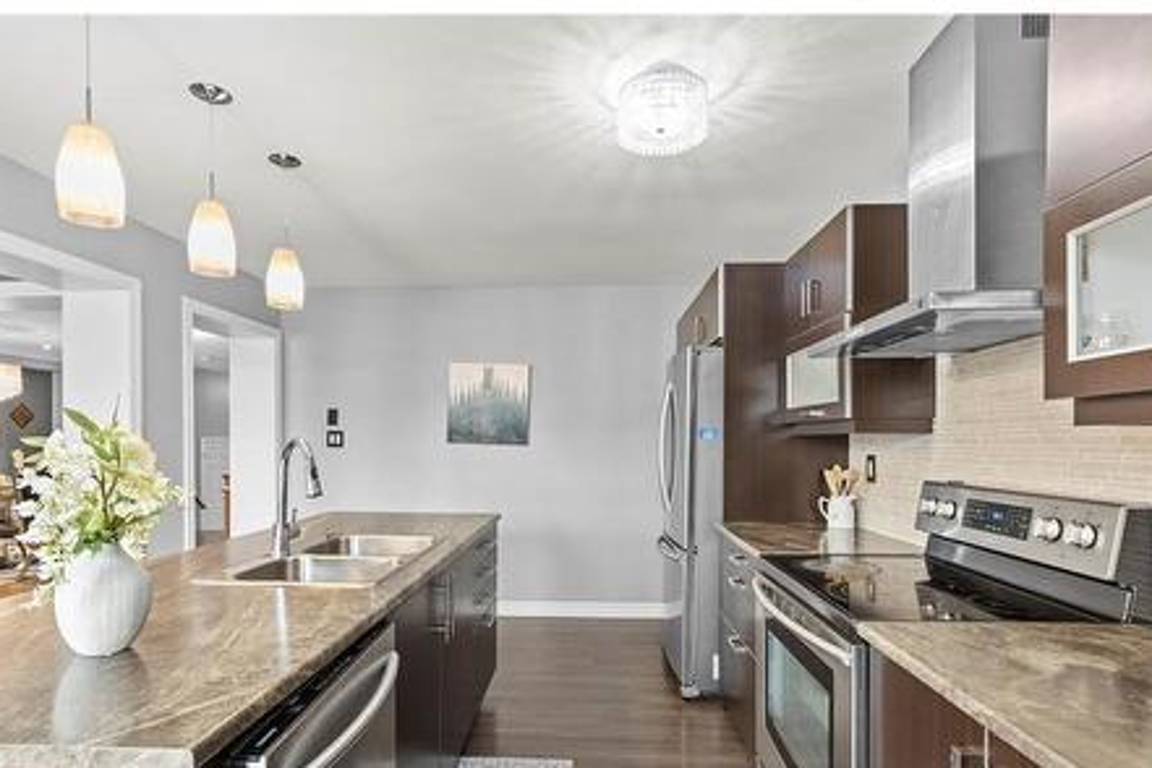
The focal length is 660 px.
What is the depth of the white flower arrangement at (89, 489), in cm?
108.9
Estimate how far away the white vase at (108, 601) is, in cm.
109.9
